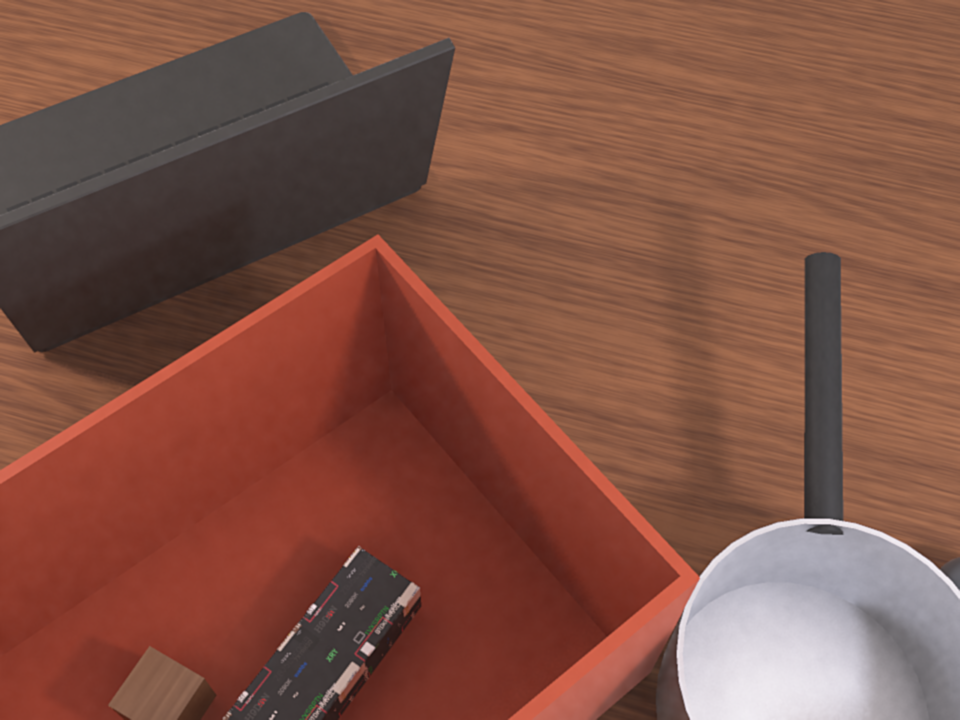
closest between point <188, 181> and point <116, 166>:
point <188, 181>
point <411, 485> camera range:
75.6 cm
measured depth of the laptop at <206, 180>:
69.2 cm
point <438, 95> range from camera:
74.6 cm
